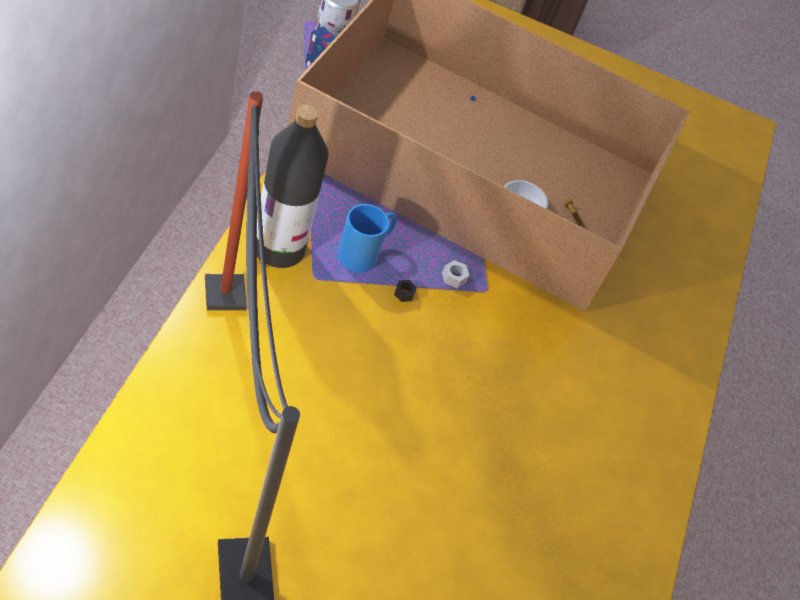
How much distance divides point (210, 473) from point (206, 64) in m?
1.252

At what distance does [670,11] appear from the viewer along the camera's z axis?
12.334 feet

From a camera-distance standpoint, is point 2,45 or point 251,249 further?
point 2,45

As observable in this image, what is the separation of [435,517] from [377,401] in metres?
0.205

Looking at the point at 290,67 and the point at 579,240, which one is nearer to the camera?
the point at 579,240

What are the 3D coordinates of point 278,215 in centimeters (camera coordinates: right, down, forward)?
(-18.8, -13.1, 172.3)

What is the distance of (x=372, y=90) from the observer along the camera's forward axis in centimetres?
211.7

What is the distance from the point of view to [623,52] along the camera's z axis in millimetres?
3569

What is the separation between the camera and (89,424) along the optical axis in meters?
2.387

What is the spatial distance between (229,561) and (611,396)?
27.00 inches

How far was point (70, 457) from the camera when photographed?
233.3cm

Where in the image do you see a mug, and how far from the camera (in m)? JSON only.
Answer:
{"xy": [362, 246], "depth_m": 1.797}

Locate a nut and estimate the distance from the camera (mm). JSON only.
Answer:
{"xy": [453, 278], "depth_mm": 1861}

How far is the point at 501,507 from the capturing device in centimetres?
164.8

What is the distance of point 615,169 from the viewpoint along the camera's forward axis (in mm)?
2134

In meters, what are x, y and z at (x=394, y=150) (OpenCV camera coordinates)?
(-0.009, -0.248, 1.851)

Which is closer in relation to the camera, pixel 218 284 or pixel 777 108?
pixel 218 284

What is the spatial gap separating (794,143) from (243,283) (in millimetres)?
2313

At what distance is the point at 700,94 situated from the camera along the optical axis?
92.05 inches
